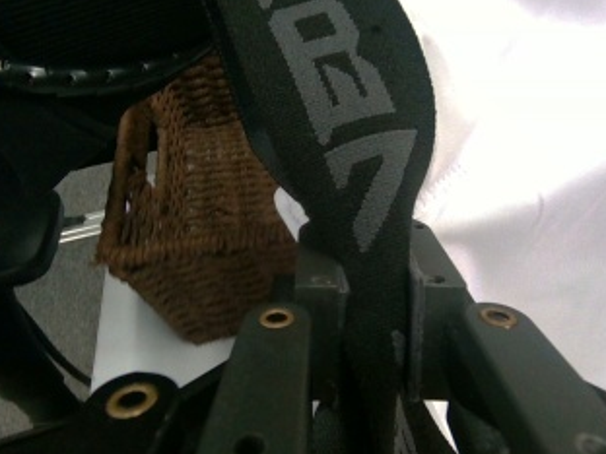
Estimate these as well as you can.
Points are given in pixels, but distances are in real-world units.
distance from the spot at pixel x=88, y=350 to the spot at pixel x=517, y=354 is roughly 119.4 cm
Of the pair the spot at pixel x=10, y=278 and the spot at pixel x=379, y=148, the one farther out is the spot at pixel x=10, y=278.
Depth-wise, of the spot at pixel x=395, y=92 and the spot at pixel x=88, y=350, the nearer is the spot at pixel x=395, y=92.
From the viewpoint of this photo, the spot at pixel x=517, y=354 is 6.1 cm away.
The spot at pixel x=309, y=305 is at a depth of 7.4 cm.
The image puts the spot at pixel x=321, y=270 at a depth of 7.9 cm.
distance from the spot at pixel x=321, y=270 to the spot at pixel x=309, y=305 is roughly 0.8 cm
